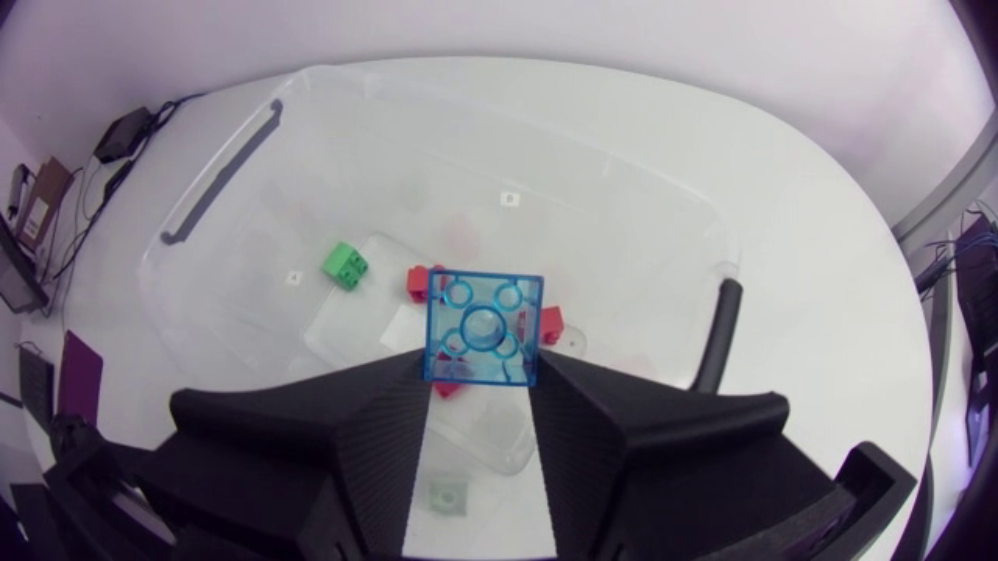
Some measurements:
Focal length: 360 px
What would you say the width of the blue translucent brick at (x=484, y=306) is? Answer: Roughly 31 mm
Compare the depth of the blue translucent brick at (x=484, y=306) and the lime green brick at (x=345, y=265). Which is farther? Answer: The lime green brick
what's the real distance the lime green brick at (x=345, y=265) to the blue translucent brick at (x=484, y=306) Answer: Roughly 229 mm
